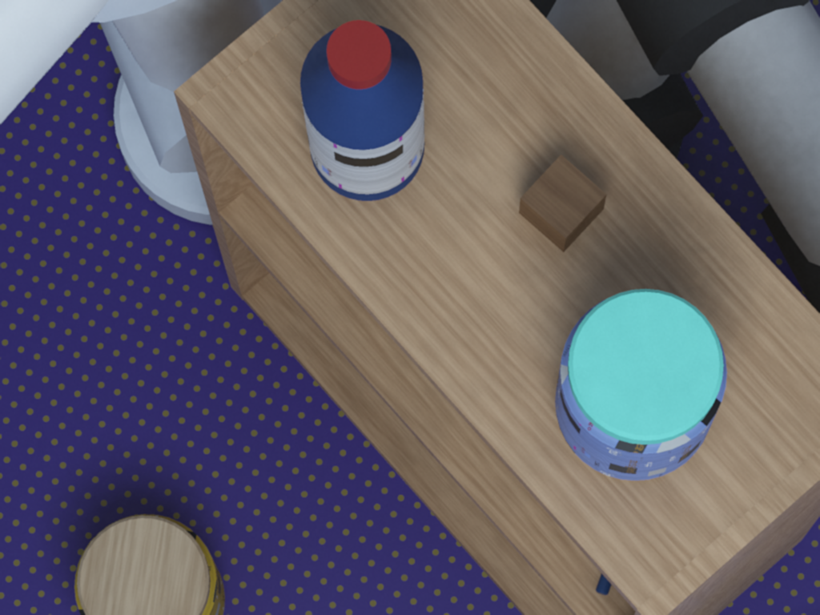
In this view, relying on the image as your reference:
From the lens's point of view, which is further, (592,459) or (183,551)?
(183,551)

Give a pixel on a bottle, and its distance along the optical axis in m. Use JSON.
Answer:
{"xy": [363, 110], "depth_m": 1.536}

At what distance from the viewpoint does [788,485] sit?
5.356 ft

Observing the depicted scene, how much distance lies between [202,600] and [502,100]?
45.5 centimetres

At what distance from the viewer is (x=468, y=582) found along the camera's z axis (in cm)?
208.6

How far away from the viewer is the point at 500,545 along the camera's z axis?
2079mm

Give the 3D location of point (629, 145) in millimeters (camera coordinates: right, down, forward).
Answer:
(113, -84, 1672)

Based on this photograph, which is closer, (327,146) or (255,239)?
(327,146)

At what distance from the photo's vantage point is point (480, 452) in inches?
73.44

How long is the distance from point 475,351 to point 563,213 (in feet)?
0.278

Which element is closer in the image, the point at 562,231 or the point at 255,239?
the point at 562,231

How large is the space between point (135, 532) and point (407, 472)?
0.645ft

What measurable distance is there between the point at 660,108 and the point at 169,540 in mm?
402

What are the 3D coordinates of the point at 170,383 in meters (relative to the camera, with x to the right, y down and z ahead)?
(-0.157, 0.050, 2.117)

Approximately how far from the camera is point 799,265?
200.4cm

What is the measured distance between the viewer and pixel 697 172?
2143 mm

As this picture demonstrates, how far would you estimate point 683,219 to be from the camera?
1663 millimetres

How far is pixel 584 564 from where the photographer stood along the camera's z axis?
1.851 metres
